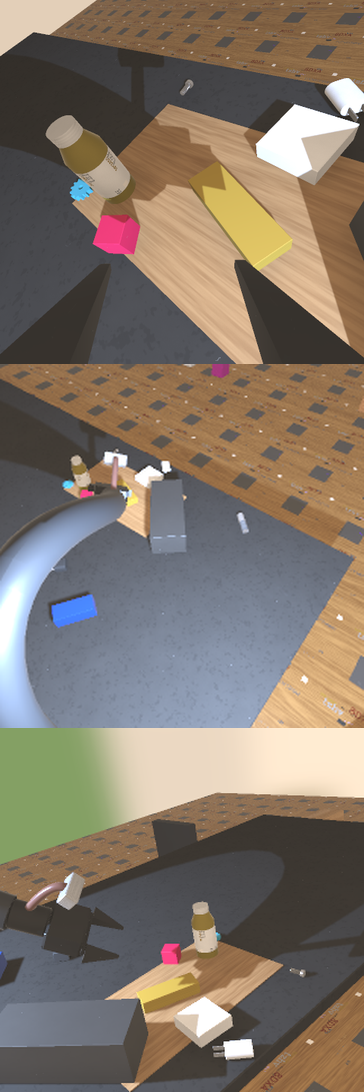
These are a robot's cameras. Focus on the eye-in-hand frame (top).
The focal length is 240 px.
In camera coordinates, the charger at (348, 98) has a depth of 24.9 centimeters.
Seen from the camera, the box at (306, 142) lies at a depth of 22.7 centimeters.
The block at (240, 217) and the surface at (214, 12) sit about 267.7 centimeters from each other.
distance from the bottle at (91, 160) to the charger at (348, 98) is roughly 26.9 centimeters
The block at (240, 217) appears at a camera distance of 20.7 centimeters.
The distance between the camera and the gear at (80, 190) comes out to 31.1 centimeters.
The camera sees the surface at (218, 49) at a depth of 189.8 centimeters.
